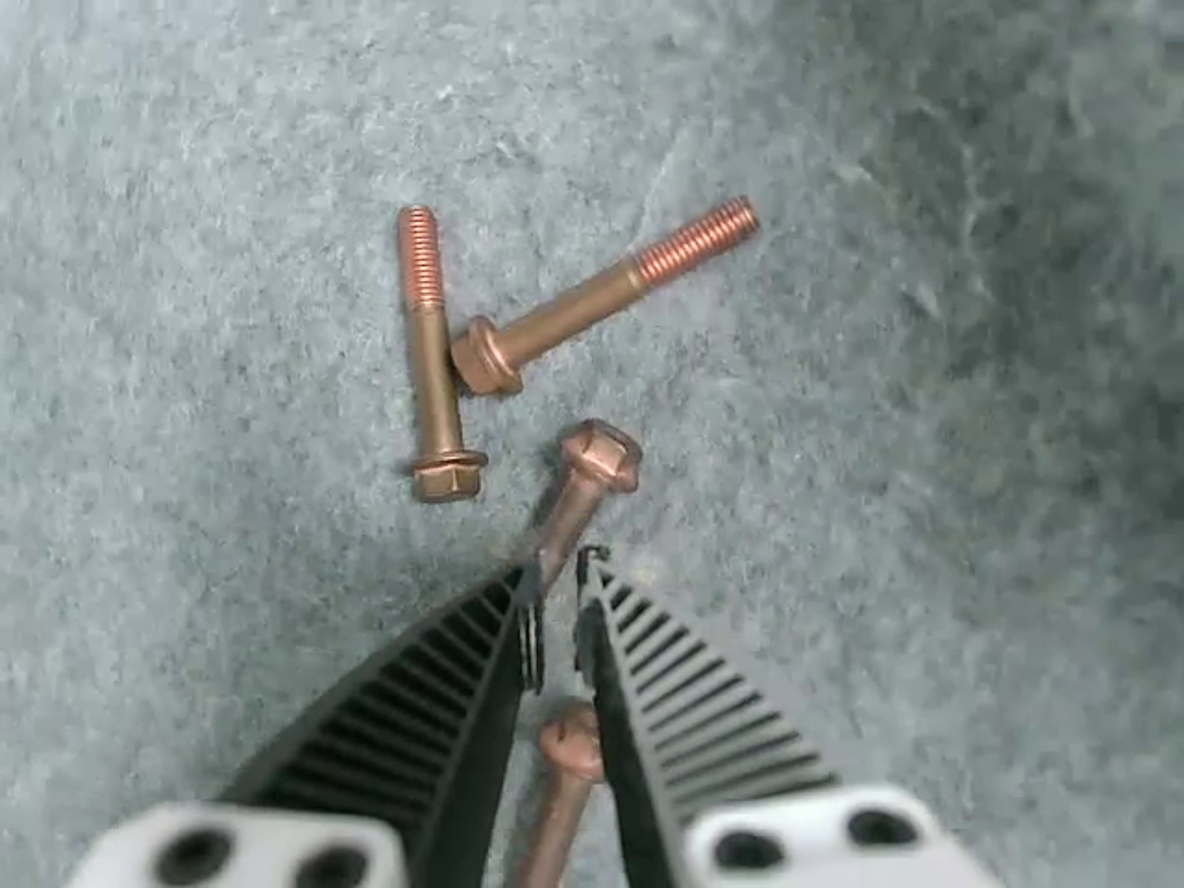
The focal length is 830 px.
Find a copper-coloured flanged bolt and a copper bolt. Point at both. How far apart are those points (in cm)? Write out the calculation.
Copper-coloured flanged bolt: pixel (446, 470), depth: about 19.6 cm
Copper bolt: pixel (487, 356), depth: about 19.1 cm
Difference across the image: about 2.8 cm
Depth difference = 19.6 - 19.1 = 0.5 cm
Total distance = sqrt(difference across the image^2 + depth difference^2) = sqrt(2.8^2 + 0.5^2) = 2.8 cm
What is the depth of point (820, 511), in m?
0.18
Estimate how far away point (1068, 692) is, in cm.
15.8
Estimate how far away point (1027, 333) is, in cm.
16.4
